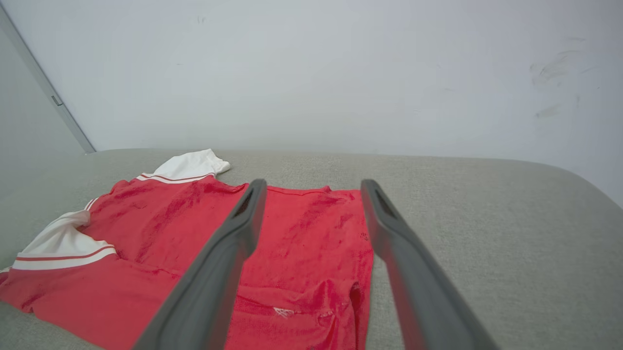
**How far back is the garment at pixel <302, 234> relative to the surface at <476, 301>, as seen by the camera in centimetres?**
About 7.6 centimeters.

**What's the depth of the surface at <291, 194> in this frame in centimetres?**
About 34.6 centimeters.

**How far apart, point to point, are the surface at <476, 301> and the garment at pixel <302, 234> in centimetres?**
About 18.0 centimeters.

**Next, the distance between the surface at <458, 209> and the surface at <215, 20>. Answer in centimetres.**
About 61.2 centimeters.

